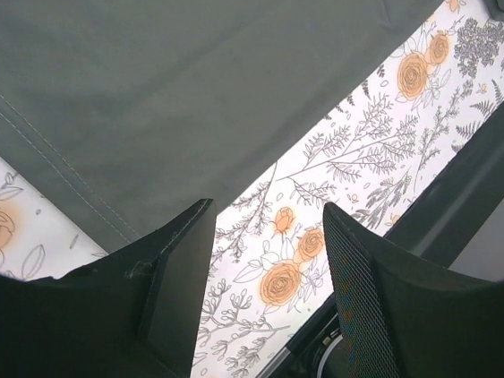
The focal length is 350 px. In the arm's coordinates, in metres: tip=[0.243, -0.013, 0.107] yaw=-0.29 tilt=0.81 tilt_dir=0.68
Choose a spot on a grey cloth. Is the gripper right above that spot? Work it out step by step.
Grey cloth: at (158, 73)
Going straight down, the gripper lands at: (194, 164)
Gap right in the picture: about -0.019 m
Gap up in the picture: about 0.057 m
Picture right, in the arm's axes = (cos(yaw), sin(yaw)) = (cos(-0.29), sin(-0.29)) = (0.958, -0.286)
Picture up, in the arm's axes = (-sin(yaw), cos(yaw)) = (0.286, 0.958)
Move = gap right * picture right + gap up * picture up = -0.019 * (0.958, -0.286) + 0.057 * (0.286, 0.958) = (-0.002, 0.060) m
Target = tip + move = (0.243, -0.013) + (-0.002, 0.060) = (0.241, 0.047) m
Length of the move = sqrt((-0.002)^2 + 0.060^2) = 0.060 m
Lined up (within 0.02 m)? 0.060 >= 0.02, so no
